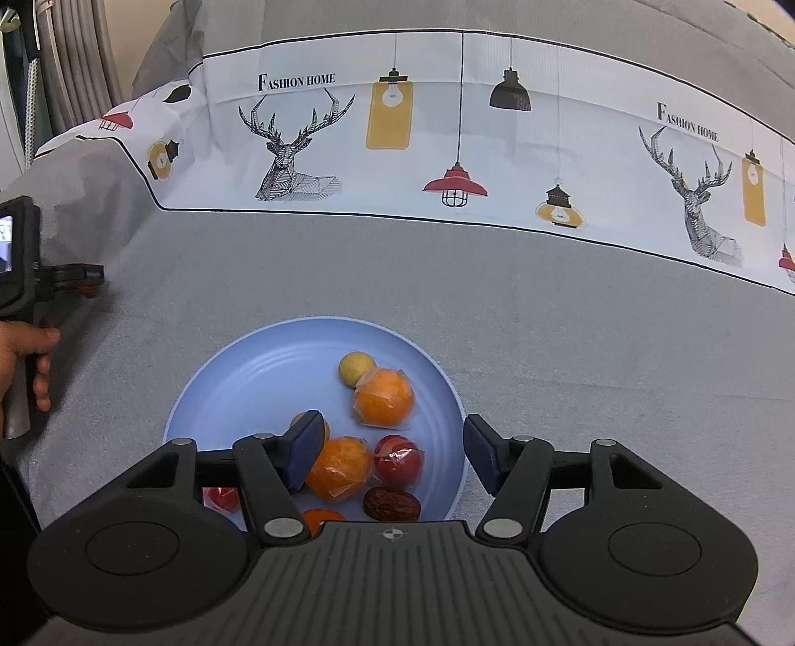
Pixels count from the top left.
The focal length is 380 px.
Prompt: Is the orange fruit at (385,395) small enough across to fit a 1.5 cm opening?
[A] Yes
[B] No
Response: B

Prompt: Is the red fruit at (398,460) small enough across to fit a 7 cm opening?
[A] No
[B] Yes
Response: B

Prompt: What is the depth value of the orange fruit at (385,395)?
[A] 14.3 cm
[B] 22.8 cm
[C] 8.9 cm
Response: B

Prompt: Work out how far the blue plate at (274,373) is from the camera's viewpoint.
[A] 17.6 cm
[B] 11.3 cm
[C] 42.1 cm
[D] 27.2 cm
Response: D

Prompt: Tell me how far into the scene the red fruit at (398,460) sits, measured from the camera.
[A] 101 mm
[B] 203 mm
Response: B

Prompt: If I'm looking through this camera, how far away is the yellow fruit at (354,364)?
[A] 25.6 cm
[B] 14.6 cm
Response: A

